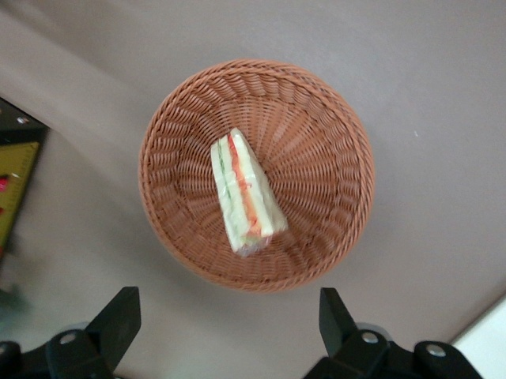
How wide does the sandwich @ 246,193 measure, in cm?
Approximately 6.3cm.
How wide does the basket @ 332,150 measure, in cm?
Approximately 29.1cm.
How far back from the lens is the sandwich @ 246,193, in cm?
Approximately 33.6cm.
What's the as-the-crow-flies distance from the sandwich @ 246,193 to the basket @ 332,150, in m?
Approximately 0.134m.
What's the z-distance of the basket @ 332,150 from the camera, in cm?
Approximately 39.2cm.
